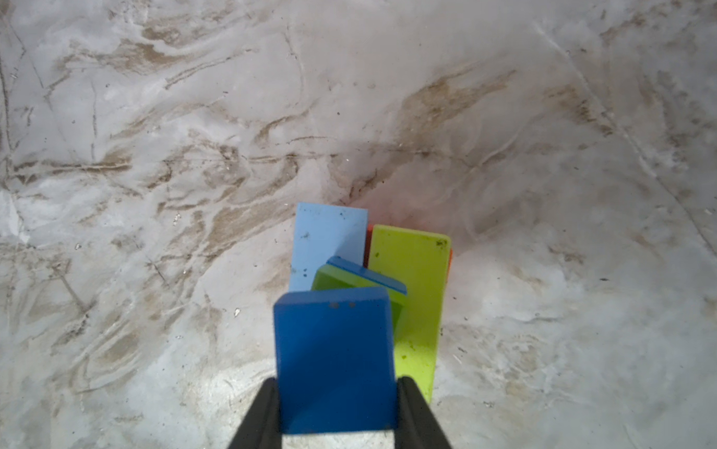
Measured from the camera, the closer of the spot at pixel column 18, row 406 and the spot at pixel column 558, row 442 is the spot at pixel column 558, row 442.
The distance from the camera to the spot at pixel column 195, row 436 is 19.6 centimetres.
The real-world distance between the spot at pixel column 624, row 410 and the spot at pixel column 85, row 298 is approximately 28.5 centimetres.
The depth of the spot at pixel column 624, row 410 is 17.6 centimetres.
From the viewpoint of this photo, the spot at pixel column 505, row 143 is 17.4 centimetres away.
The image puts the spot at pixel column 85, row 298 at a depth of 19.9 centimetres.
